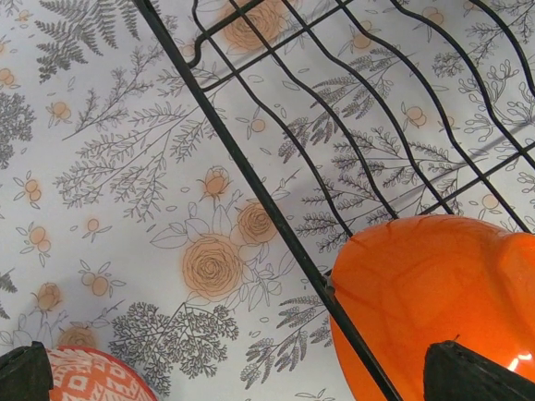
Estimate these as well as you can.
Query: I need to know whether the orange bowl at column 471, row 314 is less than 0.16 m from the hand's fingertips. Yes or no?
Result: yes
